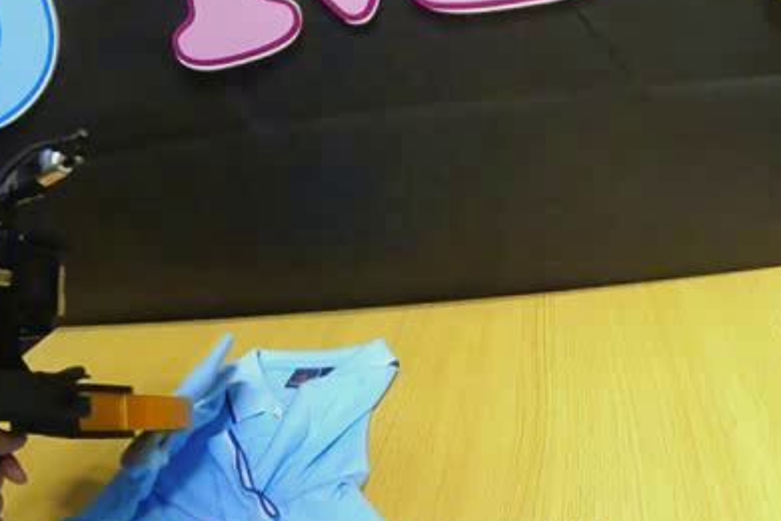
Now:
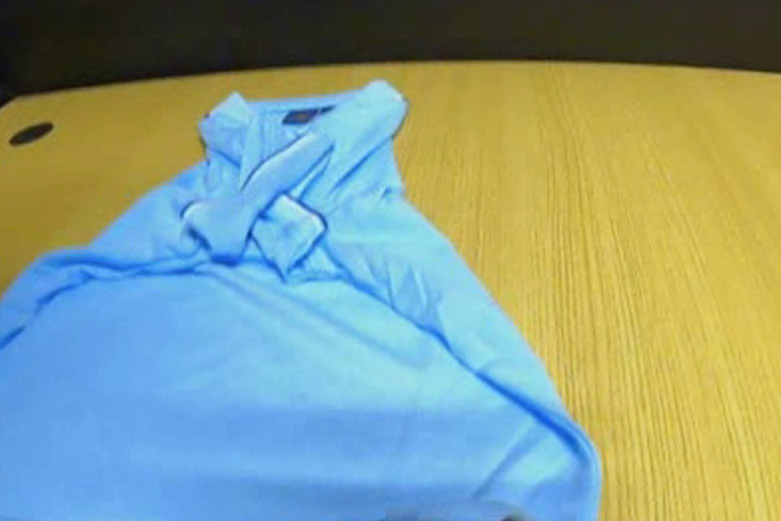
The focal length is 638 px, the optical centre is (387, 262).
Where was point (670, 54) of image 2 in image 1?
[663, 265]
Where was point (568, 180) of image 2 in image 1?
[530, 456]
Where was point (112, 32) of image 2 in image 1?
[130, 278]
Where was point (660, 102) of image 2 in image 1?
[646, 333]
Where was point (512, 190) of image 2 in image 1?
[474, 473]
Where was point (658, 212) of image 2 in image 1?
[611, 491]
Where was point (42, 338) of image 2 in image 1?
out of view
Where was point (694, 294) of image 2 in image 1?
out of view
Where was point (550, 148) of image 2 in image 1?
[522, 414]
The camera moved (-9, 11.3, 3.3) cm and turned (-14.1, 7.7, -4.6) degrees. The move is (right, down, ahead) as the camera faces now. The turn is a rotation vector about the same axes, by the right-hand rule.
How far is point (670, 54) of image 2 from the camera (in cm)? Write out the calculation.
Match in image 1: (663, 265)
Lens distortion: too large to triangulate
Depth by eye ~ 57.1 cm
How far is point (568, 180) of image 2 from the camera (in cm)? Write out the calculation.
Match in image 1: (530, 456)
Lens distortion: too large to triangulate
Depth by eye ~ 41.6 cm
